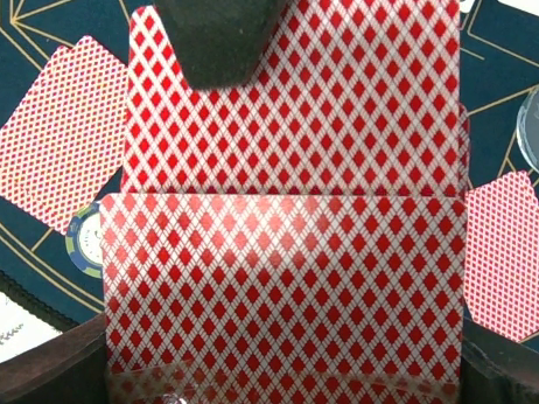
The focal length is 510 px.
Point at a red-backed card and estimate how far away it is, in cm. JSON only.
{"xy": [523, 292], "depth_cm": 29.2}
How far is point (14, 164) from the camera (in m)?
0.276
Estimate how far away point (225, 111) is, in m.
0.089
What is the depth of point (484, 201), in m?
0.292
